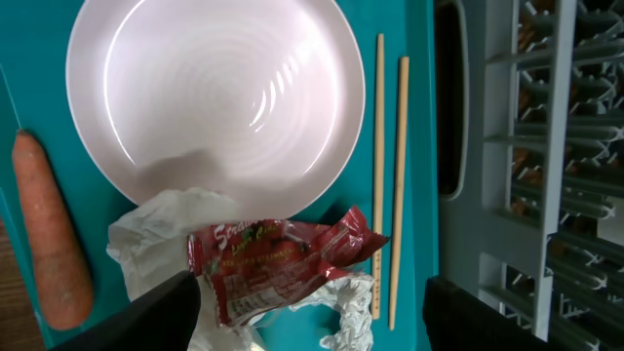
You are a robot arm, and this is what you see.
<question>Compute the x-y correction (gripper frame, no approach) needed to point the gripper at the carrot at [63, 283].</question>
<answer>left by 6.2 inches and down by 3.0 inches</answer>
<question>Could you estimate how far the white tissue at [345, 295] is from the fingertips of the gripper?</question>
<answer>~5.2 inches</answer>
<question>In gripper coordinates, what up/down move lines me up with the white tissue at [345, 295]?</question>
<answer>down by 3.8 inches</answer>
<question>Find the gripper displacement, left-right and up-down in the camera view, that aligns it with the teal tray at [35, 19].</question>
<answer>left by 6.6 inches and up by 2.9 inches</answer>
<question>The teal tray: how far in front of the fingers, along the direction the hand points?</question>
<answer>~5.6 inches</answer>
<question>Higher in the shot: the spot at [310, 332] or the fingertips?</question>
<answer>the fingertips</answer>
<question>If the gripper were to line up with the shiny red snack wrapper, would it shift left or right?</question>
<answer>left</answer>
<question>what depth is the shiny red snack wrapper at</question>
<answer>~8.4 inches</answer>
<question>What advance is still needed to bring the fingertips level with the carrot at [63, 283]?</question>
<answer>~3.0 inches</answer>
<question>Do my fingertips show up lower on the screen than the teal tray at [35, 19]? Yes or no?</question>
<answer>yes</answer>
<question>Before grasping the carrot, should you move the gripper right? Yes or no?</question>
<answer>no</answer>
